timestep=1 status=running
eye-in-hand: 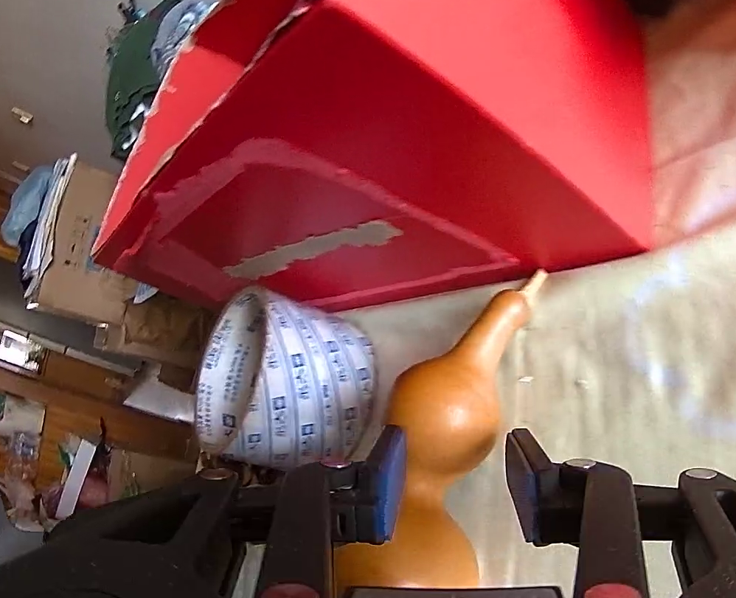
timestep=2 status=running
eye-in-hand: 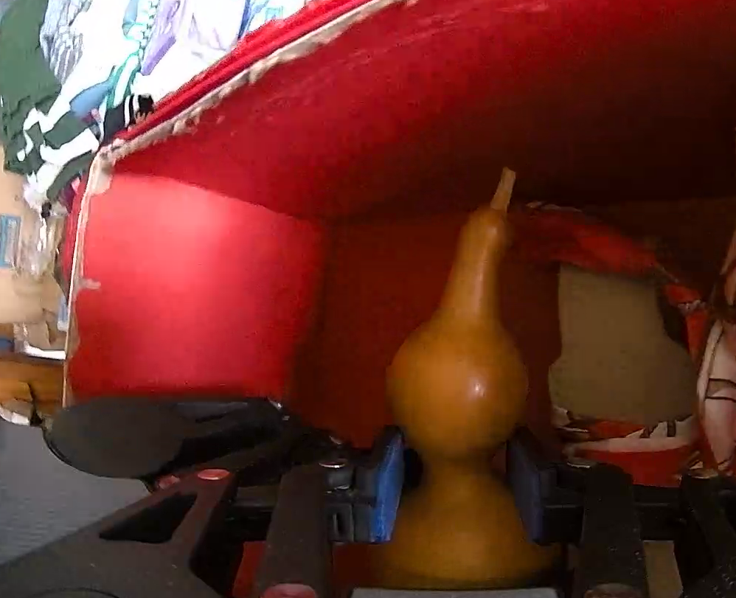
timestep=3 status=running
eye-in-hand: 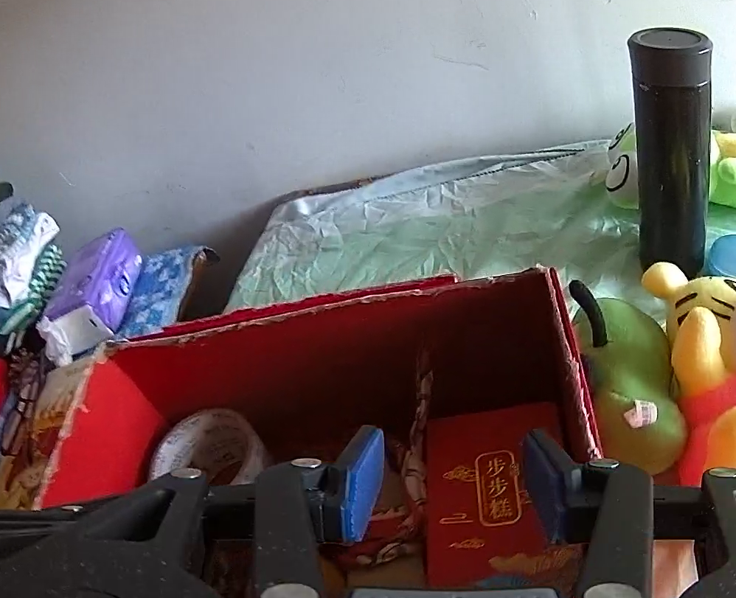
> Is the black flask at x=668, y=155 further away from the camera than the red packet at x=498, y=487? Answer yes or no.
yes
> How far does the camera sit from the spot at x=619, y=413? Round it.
25 cm
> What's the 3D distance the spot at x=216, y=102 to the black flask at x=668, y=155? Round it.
55 cm
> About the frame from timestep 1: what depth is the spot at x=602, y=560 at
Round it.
6 cm
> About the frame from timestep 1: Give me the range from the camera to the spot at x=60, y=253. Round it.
119 cm
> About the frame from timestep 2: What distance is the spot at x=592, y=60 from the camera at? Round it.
10 cm
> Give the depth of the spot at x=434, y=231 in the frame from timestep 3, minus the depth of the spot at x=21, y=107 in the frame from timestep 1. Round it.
-90 cm
